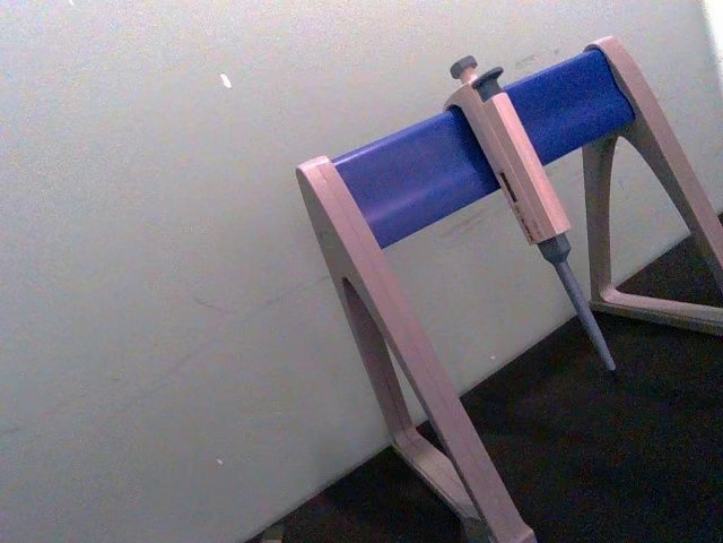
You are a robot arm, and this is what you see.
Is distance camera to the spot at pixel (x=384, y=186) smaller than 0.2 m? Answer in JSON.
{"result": false}
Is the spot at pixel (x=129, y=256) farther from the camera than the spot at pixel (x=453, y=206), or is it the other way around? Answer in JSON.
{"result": "spot at pixel (x=129, y=256)"}
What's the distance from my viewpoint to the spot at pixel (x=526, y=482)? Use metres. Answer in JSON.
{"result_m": 0.356}
